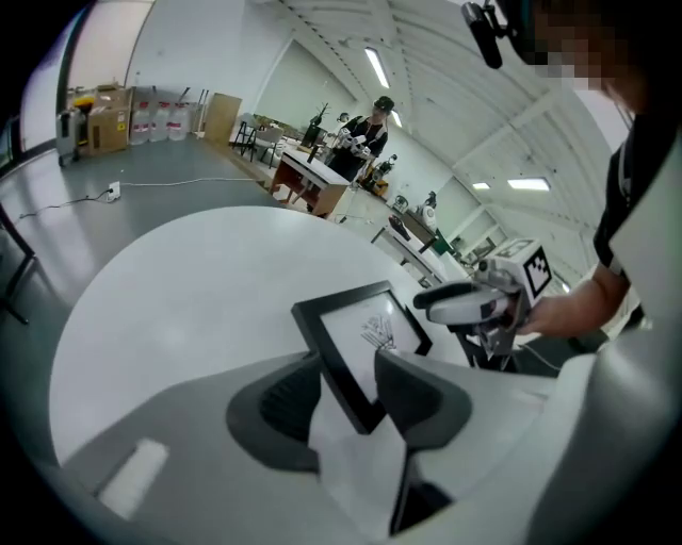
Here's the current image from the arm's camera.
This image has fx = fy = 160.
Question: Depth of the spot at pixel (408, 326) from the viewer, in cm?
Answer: Close to 19.3cm.

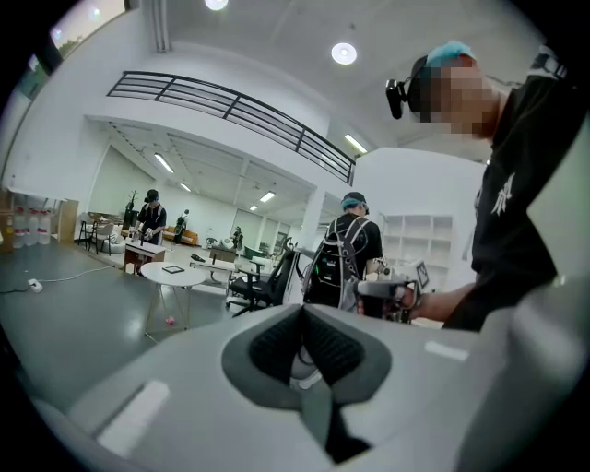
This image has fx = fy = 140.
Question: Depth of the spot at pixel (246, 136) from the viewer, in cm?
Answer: Close to 200.5cm.

